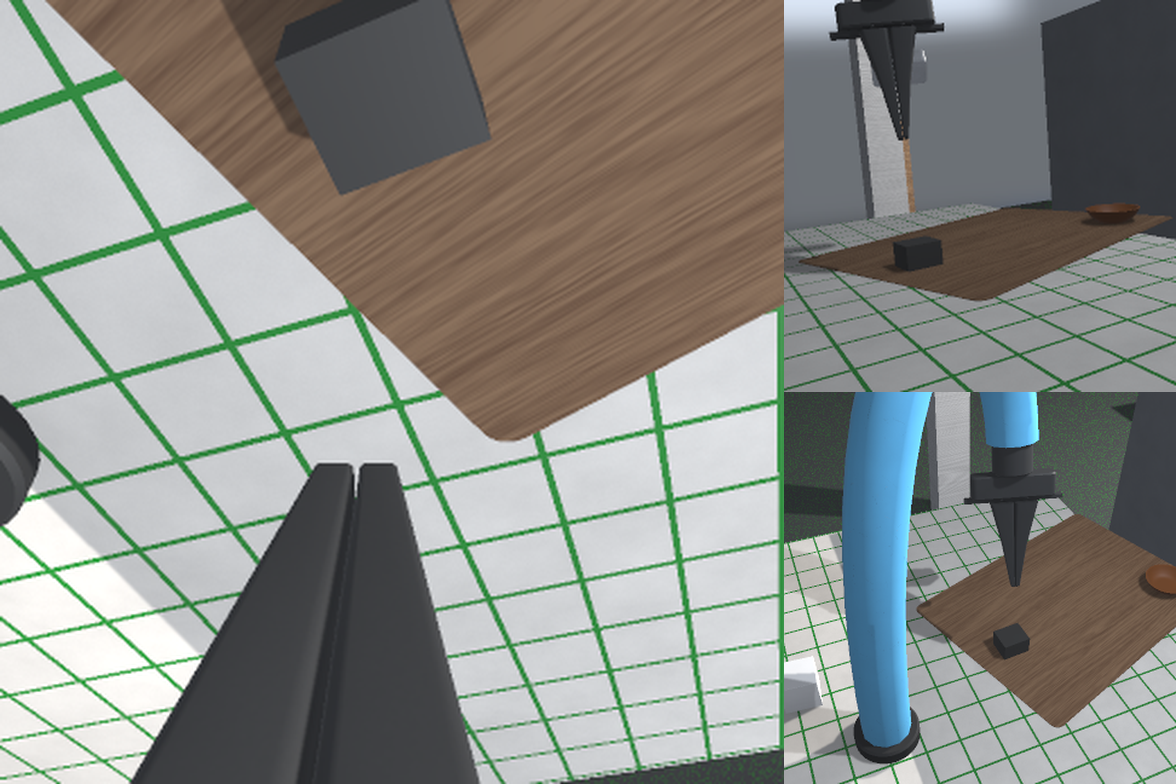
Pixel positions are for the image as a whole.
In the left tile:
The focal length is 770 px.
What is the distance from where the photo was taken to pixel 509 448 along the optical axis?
328 mm

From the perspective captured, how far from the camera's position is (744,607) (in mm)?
411

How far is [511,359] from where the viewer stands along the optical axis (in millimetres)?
295

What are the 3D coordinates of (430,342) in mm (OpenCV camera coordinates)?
(15, -19, 289)

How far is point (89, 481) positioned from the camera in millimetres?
342

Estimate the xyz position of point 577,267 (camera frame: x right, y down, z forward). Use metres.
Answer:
(0.065, -0.043, 0.267)

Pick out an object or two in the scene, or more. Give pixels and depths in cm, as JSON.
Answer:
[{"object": "block", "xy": [385, 80], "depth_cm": 19.6}]

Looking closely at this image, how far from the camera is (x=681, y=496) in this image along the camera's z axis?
0.350 m

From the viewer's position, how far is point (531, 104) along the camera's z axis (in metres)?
0.229

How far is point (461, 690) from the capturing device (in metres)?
0.470

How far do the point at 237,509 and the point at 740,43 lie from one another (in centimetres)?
26.5

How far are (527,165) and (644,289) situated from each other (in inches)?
2.63

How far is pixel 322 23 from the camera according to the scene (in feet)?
0.662
